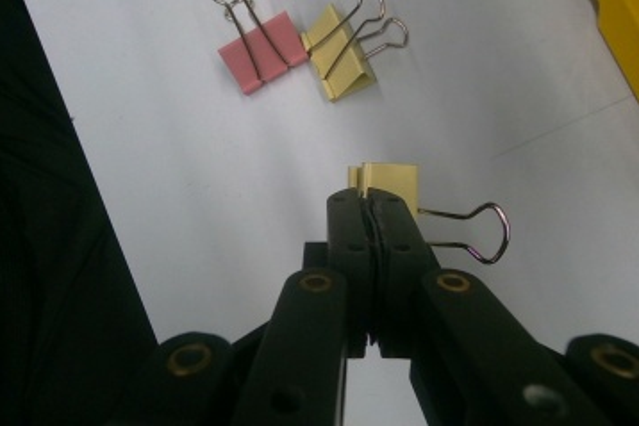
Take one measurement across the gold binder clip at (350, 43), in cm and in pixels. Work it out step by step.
Actual size ≈ 5.4 cm
Endpoints: (312, 61), (400, 21)
Size in the image = √((400 - 312)² + (61 - 21)²) = 97 px
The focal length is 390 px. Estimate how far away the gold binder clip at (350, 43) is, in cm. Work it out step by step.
Depth = focal length × actual size / size in the image = 390 × 5.4 / 97 = 21.7 cm
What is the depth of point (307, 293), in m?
0.073
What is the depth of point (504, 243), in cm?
20.3
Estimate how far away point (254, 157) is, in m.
0.219
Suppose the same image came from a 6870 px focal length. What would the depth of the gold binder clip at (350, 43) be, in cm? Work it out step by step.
Depth = focal length × actual size / size in the image = 6870 × 5.4 / 97 = 382.5 cm
